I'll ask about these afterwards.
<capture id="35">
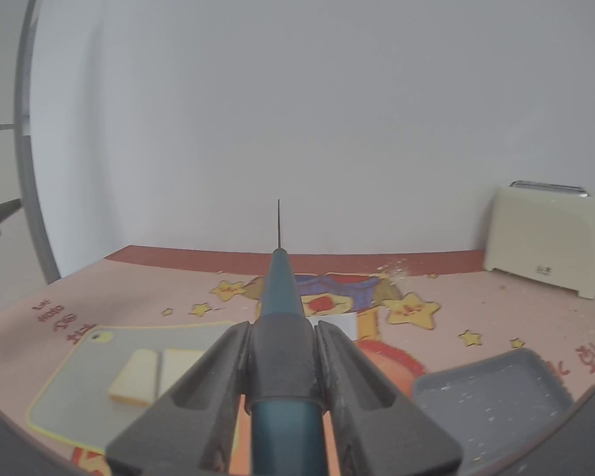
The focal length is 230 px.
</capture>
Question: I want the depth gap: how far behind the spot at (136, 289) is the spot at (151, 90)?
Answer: How much farther the spot at (151, 90) is than the spot at (136, 289) from the camera: 6.3 cm.

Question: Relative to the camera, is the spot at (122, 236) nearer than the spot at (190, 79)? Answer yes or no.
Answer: no

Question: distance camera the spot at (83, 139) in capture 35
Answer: The spot at (83, 139) in capture 35 lies at roughly 58.7 cm from the camera.

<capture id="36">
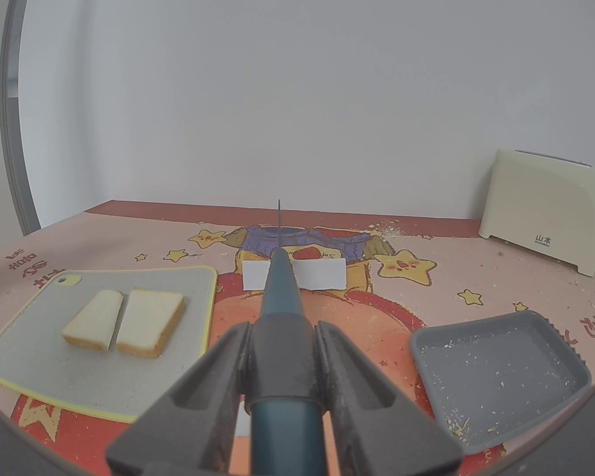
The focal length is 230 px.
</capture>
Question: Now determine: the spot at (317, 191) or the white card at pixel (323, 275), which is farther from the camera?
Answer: Comparing the spot at (317, 191) with the white card at pixel (323, 275), the object at greater depth is the spot at (317, 191).

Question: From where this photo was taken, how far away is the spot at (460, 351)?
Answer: In camera coordinates, the spot at (460, 351) has a depth of 15.9 cm.

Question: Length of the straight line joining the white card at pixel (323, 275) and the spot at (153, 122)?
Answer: A straight line from the white card at pixel (323, 275) to the spot at (153, 122) would be 56.8 cm long.

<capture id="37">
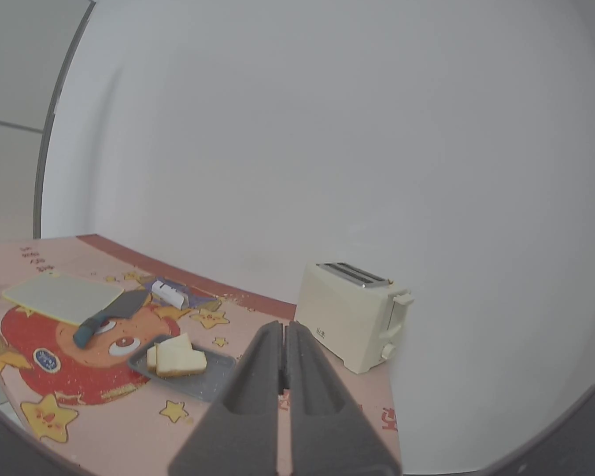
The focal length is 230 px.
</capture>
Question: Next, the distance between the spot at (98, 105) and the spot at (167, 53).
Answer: The straight-line distance between the spot at (98, 105) and the spot at (167, 53) is 46.7 cm.

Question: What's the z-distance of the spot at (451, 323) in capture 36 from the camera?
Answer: The range from the camera to the spot at (451, 323) in capture 36 is 19.4 cm.

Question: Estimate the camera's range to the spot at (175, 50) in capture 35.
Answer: The spot at (175, 50) in capture 35 sits 42.3 cm from the camera.

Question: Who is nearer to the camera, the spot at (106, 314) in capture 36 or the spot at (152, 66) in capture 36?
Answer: Looking at the spot at (106, 314) in capture 36 and the spot at (152, 66) in capture 36, what sits nearer the lens is the spot at (106, 314) in capture 36.

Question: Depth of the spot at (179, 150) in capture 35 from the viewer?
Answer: The spot at (179, 150) in capture 35 lies at roughly 51.9 cm from the camera.

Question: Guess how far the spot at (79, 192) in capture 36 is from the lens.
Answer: The spot at (79, 192) in capture 36 has a depth from the camera of 65.2 cm.

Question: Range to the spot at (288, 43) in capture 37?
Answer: Looking through the camera, the spot at (288, 43) in capture 37 is about 56.7 cm away.

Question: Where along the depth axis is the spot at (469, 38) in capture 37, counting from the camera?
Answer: Looking through the camera, the spot at (469, 38) in capture 37 is about 42.6 cm away.

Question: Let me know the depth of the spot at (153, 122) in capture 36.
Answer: From where the picture was taken, the spot at (153, 122) in capture 36 is about 47.5 cm away.

